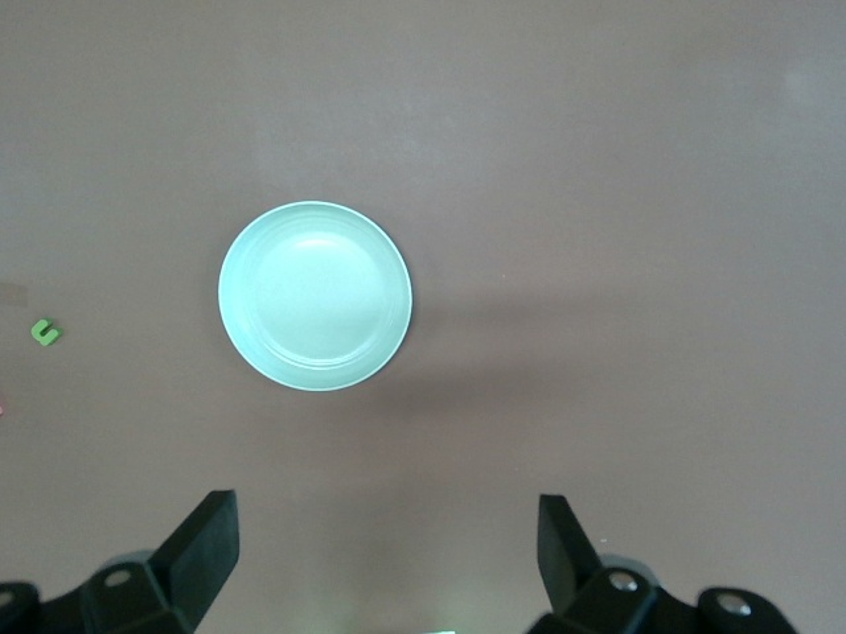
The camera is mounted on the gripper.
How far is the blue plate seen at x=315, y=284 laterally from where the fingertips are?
0.104 metres left
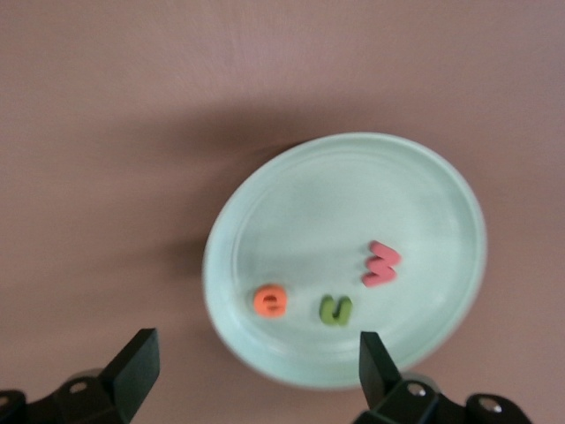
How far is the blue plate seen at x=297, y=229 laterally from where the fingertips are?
0.021 metres right
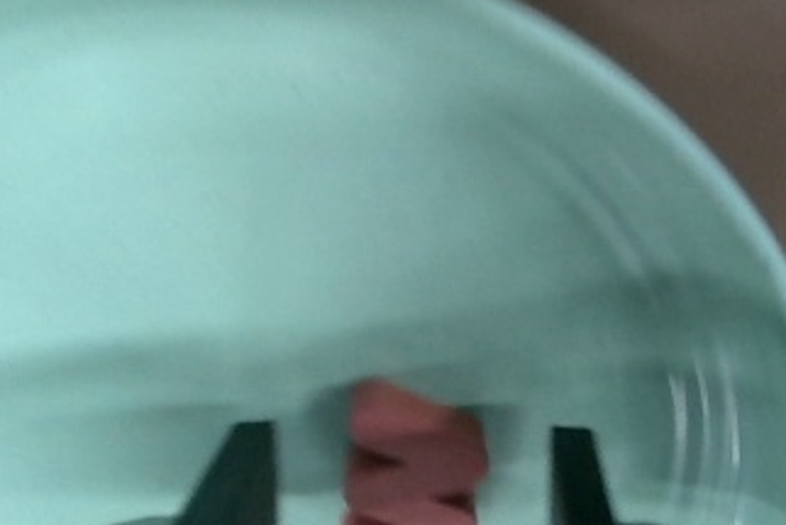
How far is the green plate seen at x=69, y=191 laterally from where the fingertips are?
0.054 metres left
